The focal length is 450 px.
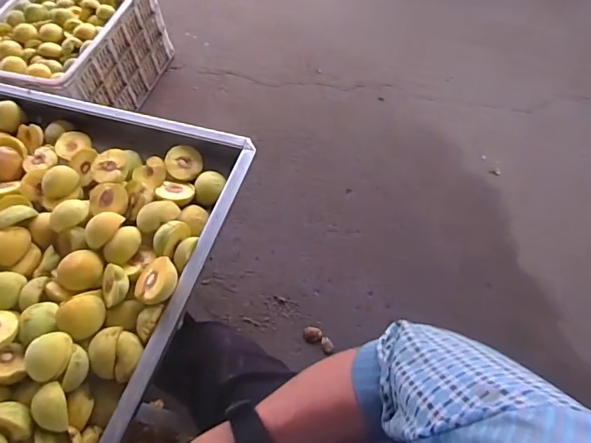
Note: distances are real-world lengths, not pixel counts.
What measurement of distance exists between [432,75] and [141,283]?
4.009 ft

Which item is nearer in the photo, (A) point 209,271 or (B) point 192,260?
(B) point 192,260

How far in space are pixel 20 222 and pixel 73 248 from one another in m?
0.098

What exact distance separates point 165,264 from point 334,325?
1.794 feet

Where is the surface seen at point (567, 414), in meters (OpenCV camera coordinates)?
(0.131, 0.093, 0.226)

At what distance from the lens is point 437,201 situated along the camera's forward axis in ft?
3.843

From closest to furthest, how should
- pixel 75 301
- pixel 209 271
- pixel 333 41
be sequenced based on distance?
pixel 75 301 → pixel 209 271 → pixel 333 41

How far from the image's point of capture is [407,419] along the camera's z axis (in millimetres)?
323

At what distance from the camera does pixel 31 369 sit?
0.530 meters

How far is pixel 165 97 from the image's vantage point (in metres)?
1.435

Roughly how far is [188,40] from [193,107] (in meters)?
0.388

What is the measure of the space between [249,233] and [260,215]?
8.2 centimetres

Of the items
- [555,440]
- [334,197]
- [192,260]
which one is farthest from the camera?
[334,197]

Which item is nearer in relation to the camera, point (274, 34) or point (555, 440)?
point (555, 440)

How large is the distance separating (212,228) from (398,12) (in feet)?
4.652

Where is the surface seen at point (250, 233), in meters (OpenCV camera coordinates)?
(-0.125, 0.031, 1.244)

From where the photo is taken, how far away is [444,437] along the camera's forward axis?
0.276 meters

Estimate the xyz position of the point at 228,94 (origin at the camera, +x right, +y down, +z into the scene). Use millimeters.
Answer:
(-214, -405, 1419)

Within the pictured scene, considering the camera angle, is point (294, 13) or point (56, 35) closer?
point (56, 35)

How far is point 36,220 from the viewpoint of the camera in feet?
2.240

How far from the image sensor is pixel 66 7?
1278 mm

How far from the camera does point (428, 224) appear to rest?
118.3cm

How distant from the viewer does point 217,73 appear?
1.495m
